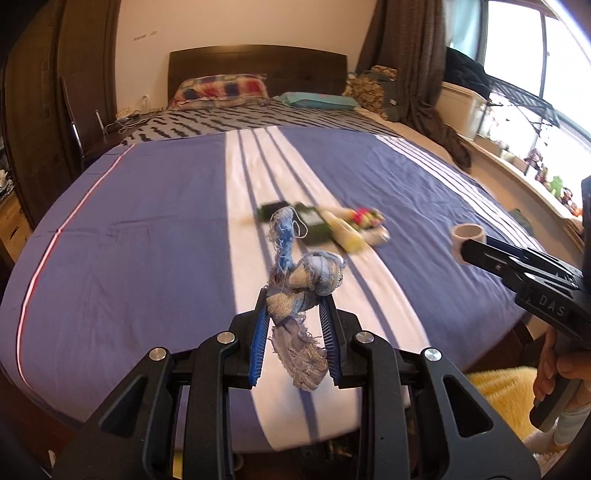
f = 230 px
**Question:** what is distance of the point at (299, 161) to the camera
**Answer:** 0.559 m.

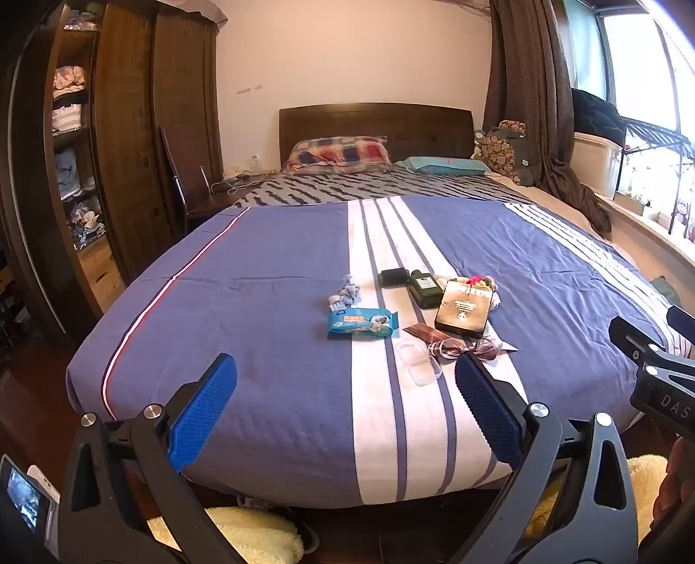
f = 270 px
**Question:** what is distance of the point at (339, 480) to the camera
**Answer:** 0.226 m.

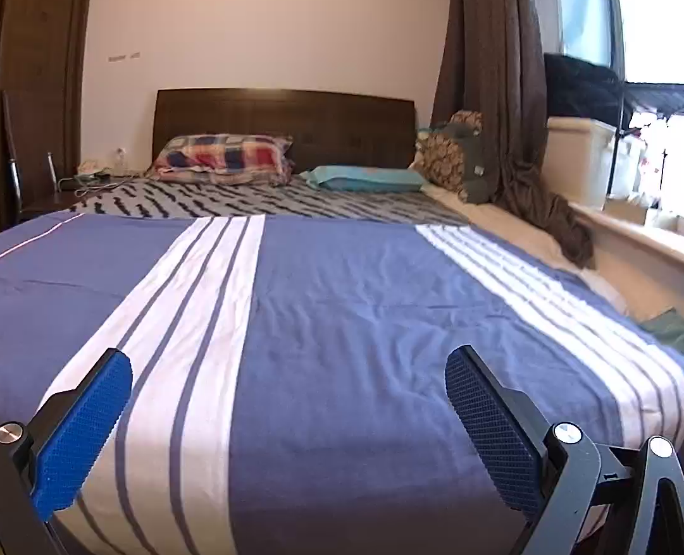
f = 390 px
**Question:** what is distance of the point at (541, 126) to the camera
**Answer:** 1.375 m.

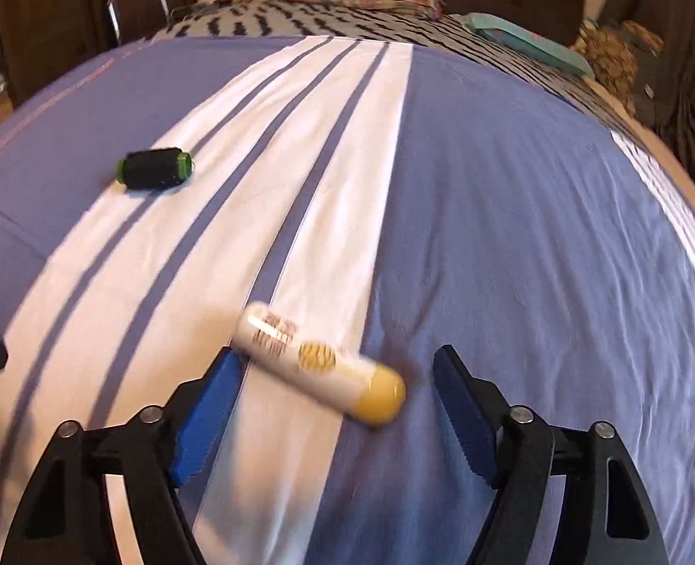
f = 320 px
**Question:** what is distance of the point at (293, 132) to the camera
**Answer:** 0.227 m.

